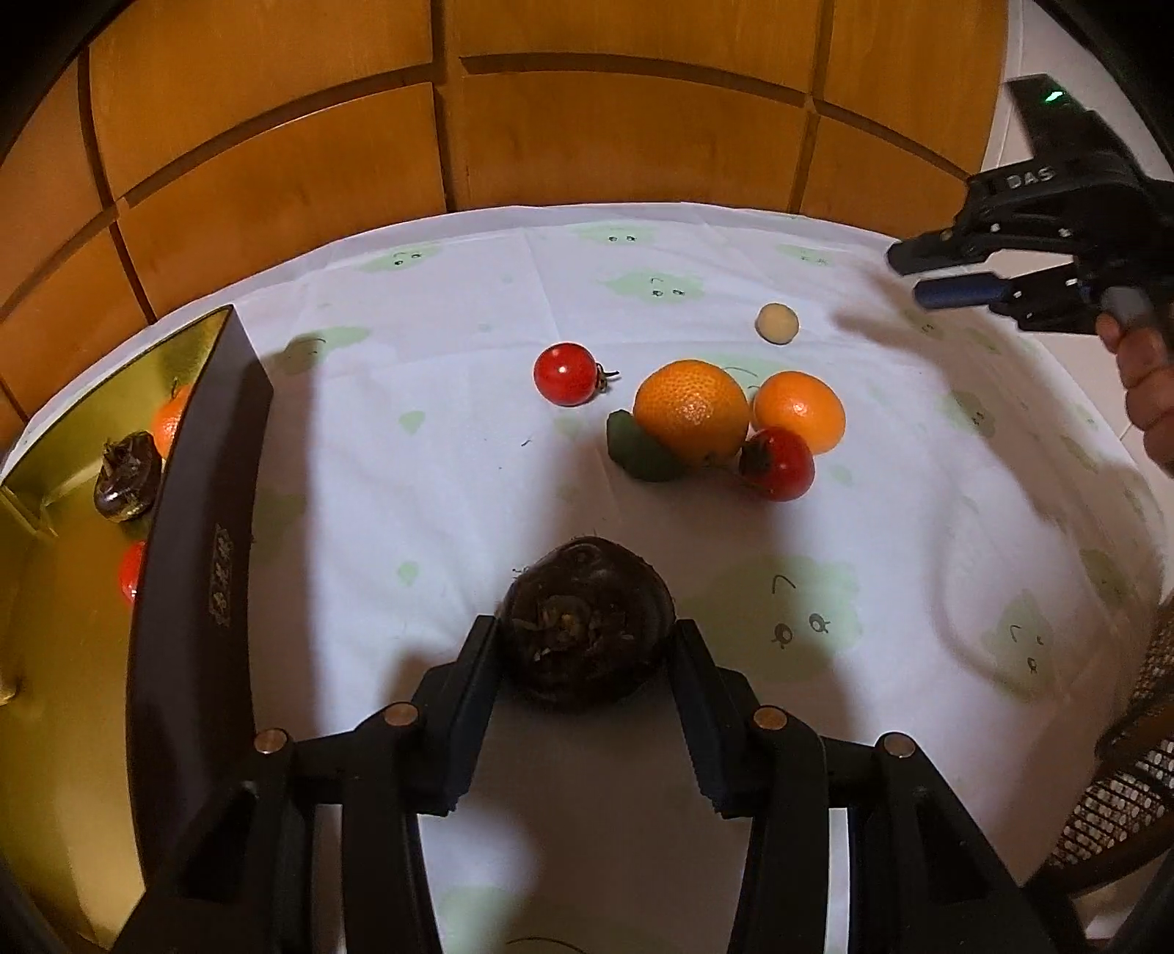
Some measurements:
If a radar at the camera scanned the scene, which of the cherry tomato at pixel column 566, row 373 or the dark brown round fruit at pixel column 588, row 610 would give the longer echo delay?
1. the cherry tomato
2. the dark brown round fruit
1. the cherry tomato

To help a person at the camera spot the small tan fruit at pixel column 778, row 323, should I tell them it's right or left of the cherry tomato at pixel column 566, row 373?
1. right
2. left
1. right

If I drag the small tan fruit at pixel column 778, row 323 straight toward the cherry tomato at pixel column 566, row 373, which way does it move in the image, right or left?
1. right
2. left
2. left

